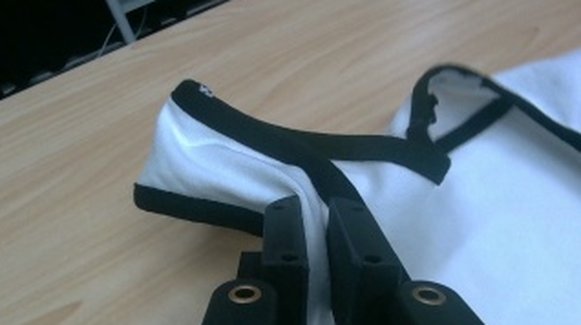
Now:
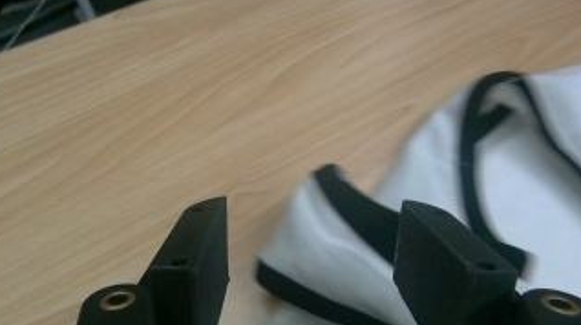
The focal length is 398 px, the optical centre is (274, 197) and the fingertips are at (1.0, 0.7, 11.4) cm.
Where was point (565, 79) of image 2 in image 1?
[568, 62]
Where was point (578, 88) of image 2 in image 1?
out of view
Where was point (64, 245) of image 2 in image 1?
[64, 251]
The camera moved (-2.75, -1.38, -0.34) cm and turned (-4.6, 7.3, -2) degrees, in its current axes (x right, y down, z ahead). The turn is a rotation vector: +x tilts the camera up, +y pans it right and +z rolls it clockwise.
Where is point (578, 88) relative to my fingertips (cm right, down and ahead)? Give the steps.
Match in image 1: out of view, so can't triangulate
Depth ≈ 18.8 cm
Right of the camera = (x − centre x) × depth / focal length = (578 − 274) × 18.8 / 398 = 14.4 cm
Down from the camera = (y − centre y) × depth / focal length = (88 − 197) × 18.8 / 398 = -5.1 cm
From the fingertips = (right, down, depth) − fingertips = (14.4, -5.1, 18.8) − (1.0, 0.7, 11.4) = (13.4, -5.8, 7.4) cm
Between the fingers? no
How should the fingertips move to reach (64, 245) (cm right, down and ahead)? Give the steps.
Match in image 1: (64, 251)
Lens distortion: small
With the camera's turn undone = (64, 251) rotated by (4.6, -7.3, 2) degrees = (-5, 213)
Parallax in x = -5 − 64 = -69 px
Pixels from centre = -5 − 274 = -279 px
Depth = (focal length × move right − pixels from centre × move ahead) / parallax = (398 × (-2.75) − (-279) × (-0.34)) / (-69) = (-1094.5 − 94.86) / (-69) = -1189.36 / (-69) = 17.2 cm
Right of the camera = (x − centre x) × depth / focal length = (64 − 274) × 17.2 / 398 = -9.1 cm
Down from the camera = (y − centre y) × depth / focal length = (245 − 197) × 17.2 / 398 = 2.1 cm
From the fingertips = (right, down, depth) − fingertips = (-9.1, 2.1, 17.2) − (1.0, 0.7, 11.4) = (-10.1, 1.4, 5.8) cm
Between the fingers? no
